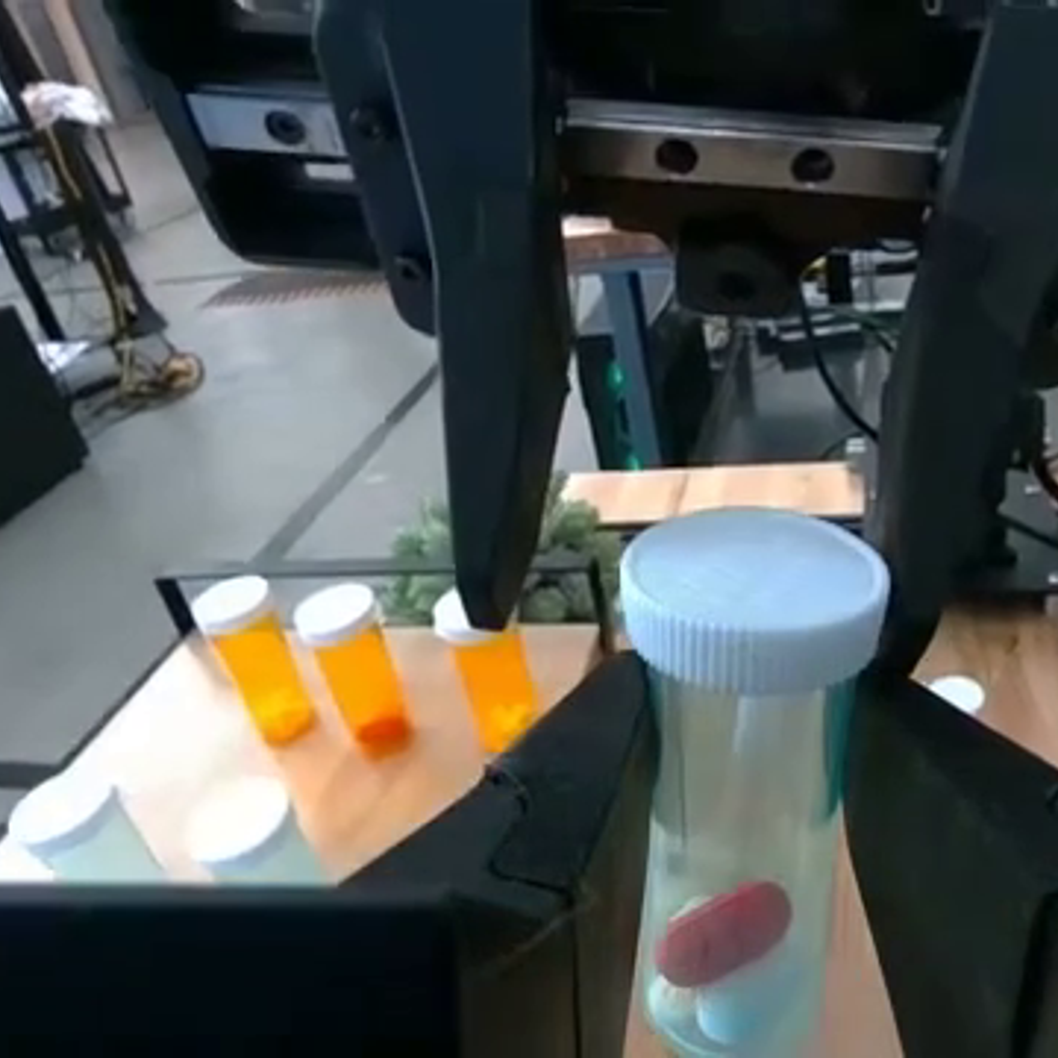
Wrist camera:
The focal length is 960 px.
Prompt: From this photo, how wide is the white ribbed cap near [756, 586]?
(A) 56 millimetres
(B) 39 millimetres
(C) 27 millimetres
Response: C

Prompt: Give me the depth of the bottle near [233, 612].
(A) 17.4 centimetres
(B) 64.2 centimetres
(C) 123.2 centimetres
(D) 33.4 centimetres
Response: D

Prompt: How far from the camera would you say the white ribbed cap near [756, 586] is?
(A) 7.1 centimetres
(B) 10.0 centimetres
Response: B

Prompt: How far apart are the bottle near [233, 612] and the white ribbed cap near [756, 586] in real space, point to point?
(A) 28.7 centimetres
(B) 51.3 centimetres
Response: A

